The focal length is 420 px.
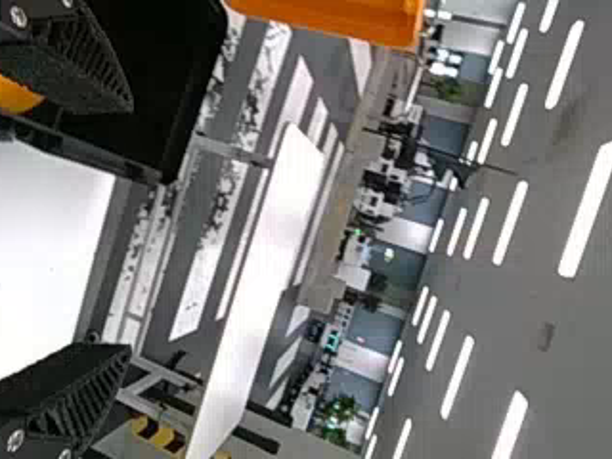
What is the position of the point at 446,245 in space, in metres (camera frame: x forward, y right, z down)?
(11.739, 3.888, 0.452)

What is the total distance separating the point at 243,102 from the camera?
256.6 cm

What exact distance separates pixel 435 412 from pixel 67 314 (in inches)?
290.15

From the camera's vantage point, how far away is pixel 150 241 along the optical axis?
201.8 centimetres

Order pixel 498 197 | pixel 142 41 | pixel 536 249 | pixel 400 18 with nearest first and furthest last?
pixel 400 18 → pixel 142 41 → pixel 536 249 → pixel 498 197

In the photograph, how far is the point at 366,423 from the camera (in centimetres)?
1331.5

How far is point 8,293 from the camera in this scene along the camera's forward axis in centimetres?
42.2

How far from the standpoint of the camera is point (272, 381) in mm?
7306

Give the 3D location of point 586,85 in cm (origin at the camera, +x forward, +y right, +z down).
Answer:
(510.9, 335.8, -173.9)

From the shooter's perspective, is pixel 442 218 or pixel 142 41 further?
pixel 442 218

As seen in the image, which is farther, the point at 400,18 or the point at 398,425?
the point at 398,425

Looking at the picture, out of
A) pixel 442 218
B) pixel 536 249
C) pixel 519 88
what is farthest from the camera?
pixel 442 218

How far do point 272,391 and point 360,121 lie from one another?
502.2 centimetres

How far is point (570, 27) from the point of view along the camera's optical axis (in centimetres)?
663.9

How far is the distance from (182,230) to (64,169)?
195.2 centimetres

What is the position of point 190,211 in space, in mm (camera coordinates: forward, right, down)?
(2368, -671, -105)

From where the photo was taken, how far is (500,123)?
9.610 m

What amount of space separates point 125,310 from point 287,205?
3.171 feet

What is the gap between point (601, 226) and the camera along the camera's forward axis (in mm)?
3576

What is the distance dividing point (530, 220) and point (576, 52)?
2.510 m

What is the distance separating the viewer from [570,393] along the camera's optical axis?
317.4cm

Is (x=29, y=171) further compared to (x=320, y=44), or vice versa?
(x=320, y=44)

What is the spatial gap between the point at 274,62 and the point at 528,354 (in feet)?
11.849
